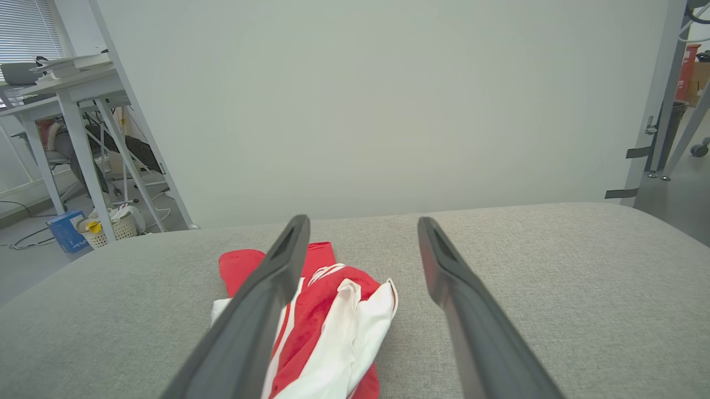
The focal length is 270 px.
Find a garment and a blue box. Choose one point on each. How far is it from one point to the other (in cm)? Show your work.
Garment: at (341, 309), depth ~ 20.0 cm
Blue box: at (72, 241), depth ~ 130.9 cm
Difference across the image ~ 140.2 cm
Depth difference = 130.9 - 20.0 = 110.9 cm
Straight-line distance = sqrt(difference across the image**2 + depth difference**2) = sqrt(140.2**2 + 110.9**2) = 178.8 cm
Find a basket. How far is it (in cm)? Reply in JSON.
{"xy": [124, 225], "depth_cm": 128.3}
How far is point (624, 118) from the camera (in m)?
0.487
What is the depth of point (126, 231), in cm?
129.6
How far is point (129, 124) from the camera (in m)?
2.004
